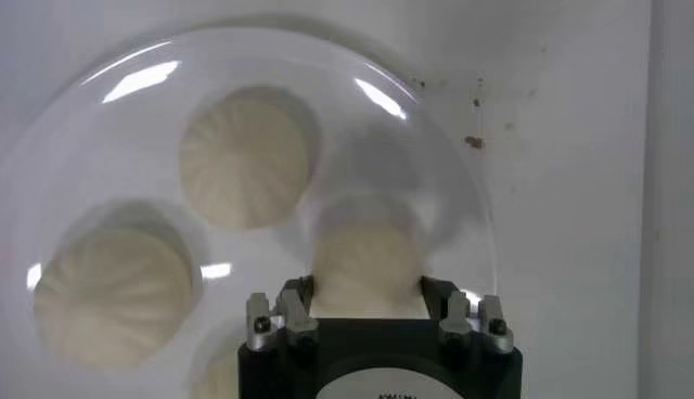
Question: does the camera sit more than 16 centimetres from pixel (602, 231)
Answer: Yes

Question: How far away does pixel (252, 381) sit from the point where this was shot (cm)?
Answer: 13.2 centimetres

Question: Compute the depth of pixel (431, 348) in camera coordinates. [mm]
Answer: 147 millimetres

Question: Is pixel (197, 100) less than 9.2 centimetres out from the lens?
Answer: No

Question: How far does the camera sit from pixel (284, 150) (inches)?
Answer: 9.3 inches

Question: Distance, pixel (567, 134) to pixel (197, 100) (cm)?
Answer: 27.7 centimetres

